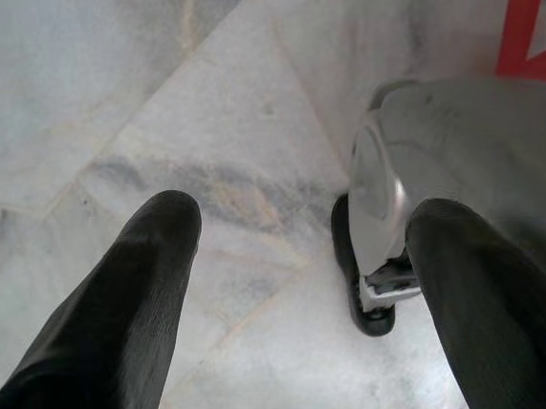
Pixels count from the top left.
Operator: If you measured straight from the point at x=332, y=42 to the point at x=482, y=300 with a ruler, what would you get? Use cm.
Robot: 51.6 cm
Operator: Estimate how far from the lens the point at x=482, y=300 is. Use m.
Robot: 0.067 m
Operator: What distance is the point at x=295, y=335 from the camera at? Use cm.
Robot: 56.8 cm
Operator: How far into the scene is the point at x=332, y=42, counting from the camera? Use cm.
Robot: 52.3 cm
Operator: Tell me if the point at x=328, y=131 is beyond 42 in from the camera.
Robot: no
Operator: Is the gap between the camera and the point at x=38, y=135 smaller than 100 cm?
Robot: yes
